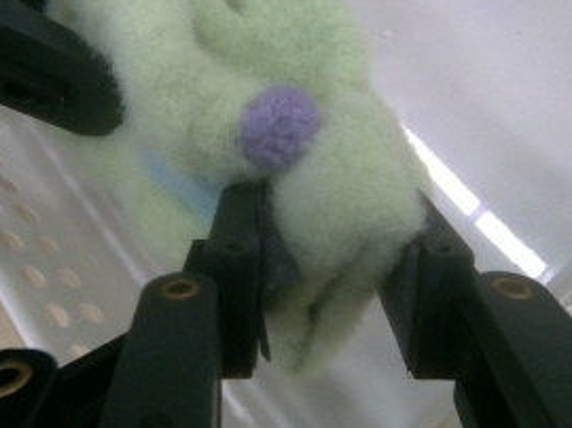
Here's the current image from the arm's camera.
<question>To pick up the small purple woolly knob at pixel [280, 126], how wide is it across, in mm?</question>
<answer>Around 16 millimetres across.</answer>
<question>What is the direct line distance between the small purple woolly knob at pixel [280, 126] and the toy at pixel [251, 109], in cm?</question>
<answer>Best guess: 0.6 centimetres.</answer>
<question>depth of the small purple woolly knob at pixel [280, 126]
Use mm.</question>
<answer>85 millimetres.</answer>
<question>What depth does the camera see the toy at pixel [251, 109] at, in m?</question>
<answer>Roughly 0.085 metres from the viewpoint.</answer>
